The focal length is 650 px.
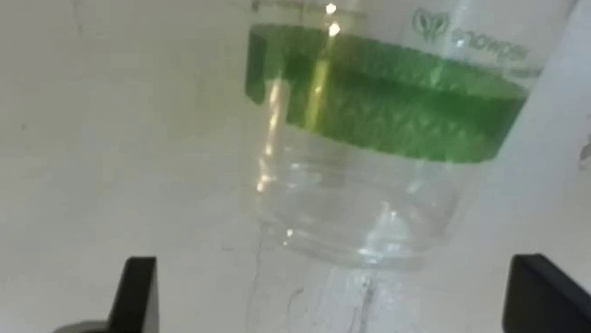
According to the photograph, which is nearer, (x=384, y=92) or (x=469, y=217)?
(x=384, y=92)

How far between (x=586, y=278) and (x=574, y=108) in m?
0.057

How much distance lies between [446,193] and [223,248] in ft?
0.227

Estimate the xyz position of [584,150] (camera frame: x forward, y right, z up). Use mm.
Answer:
(217, 89, 5)

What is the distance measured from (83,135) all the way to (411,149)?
9.3cm

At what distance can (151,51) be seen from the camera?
7.18 inches

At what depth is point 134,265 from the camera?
146mm

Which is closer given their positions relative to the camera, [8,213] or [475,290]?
[8,213]

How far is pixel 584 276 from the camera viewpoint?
226 millimetres

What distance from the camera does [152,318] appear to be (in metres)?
0.138

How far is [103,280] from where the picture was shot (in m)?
0.191

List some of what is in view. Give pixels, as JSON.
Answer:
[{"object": "clear plastic cup", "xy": [361, 198]}]

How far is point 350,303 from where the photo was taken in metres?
0.209

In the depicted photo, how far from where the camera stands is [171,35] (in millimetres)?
183

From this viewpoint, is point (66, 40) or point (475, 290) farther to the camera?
point (475, 290)

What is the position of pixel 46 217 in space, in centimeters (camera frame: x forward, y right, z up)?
(18.4, -7.3, -1.5)

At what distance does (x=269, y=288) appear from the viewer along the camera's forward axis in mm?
202
